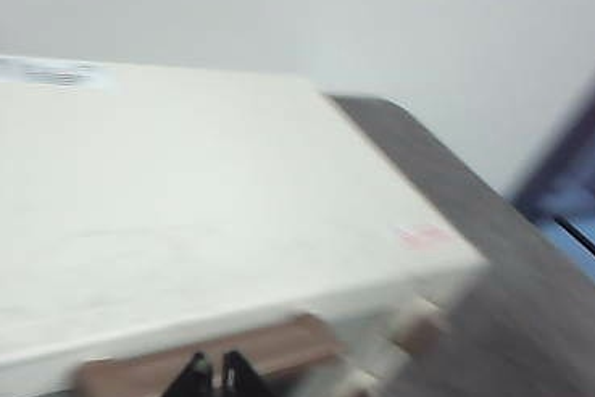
The depth of the oven @ (79, 231) is 325 millimetres.
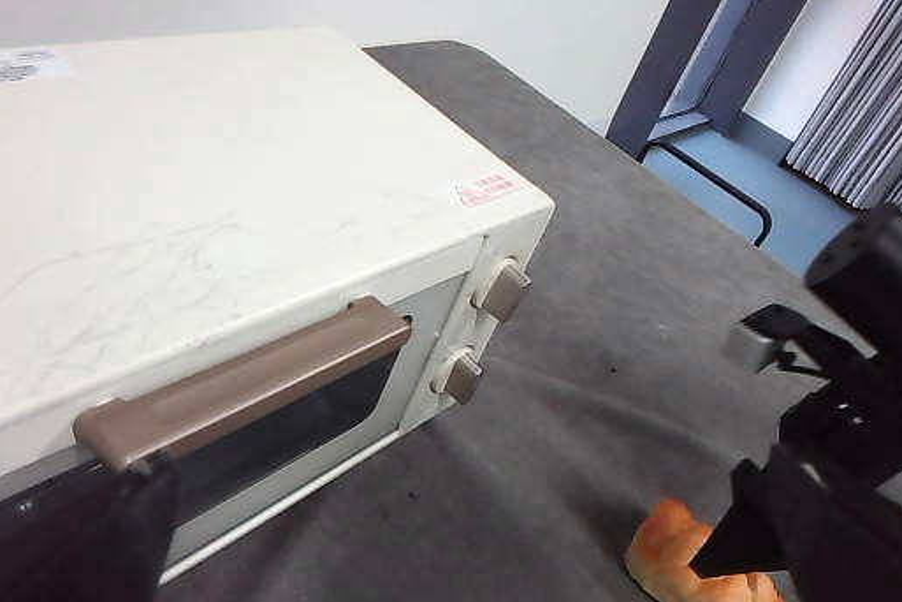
The depth of the bread is 493 millimetres.
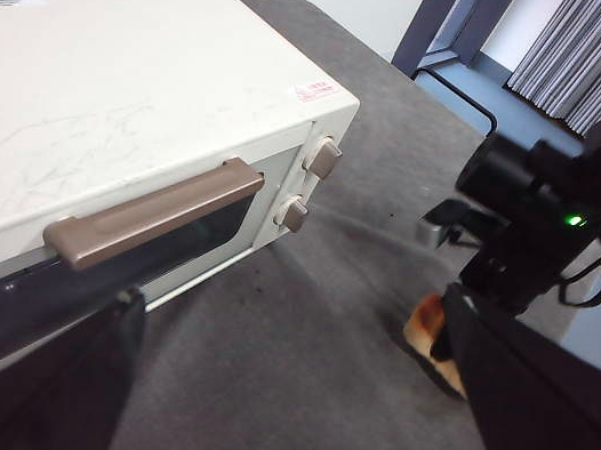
The depth of the bread @ (422, 321) is 508 millimetres.
